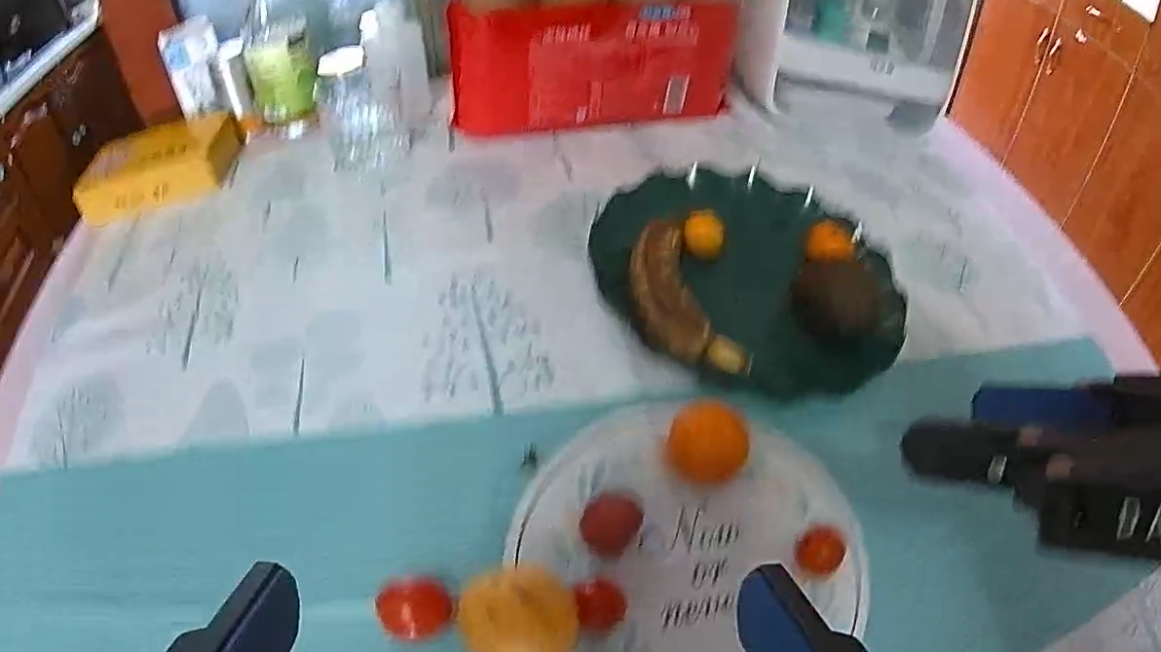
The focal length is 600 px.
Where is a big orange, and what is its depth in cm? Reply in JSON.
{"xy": [707, 442], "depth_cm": 30.5}
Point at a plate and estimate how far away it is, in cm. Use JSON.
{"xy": [749, 296], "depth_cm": 39.9}
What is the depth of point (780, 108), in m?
0.545
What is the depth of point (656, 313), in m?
0.346
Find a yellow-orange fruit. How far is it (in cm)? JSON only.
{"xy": [517, 619], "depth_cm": 23.8}
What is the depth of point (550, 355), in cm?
38.4
